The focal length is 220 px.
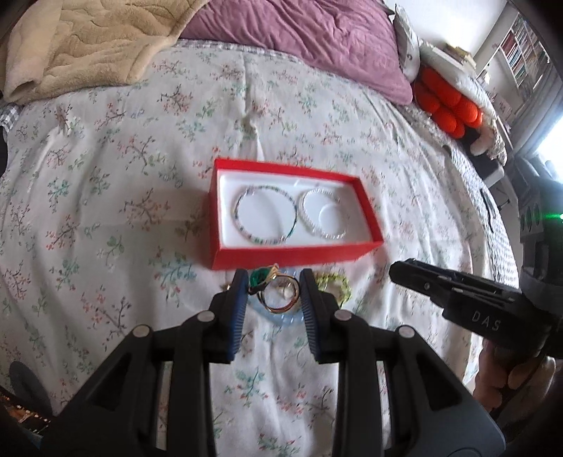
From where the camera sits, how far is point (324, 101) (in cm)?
36.8

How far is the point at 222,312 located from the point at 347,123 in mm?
421

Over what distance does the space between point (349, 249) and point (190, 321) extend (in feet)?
0.595

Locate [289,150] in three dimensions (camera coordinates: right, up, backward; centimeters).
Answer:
(2.6, 10.6, -30.9)

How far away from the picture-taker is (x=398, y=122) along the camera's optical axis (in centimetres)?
46.7

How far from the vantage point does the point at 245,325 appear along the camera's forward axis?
187 millimetres

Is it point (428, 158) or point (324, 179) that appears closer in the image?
point (324, 179)

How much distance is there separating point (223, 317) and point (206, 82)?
0.351m

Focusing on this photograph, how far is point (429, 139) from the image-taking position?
1.719ft

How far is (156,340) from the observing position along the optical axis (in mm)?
67

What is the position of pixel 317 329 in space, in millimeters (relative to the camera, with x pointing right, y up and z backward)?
(17, -41, -75)

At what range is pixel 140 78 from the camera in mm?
258

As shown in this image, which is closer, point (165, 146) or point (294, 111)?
point (165, 146)

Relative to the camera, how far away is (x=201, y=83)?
11.29 inches

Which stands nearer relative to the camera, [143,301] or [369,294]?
[143,301]

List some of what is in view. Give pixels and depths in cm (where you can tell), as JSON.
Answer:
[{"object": "yellow-green bead bracelet", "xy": [337, 280]}, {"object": "flowered white bedspread", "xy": [88, 197], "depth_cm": 18.7}, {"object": "white pearl-like bracelet", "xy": [322, 218]}, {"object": "thin green-and-white bead bracelet", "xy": [266, 220]}, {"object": "green stone", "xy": [258, 277], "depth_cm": 11.6}]

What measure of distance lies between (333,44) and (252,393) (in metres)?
0.764

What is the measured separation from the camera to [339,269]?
0.820 feet
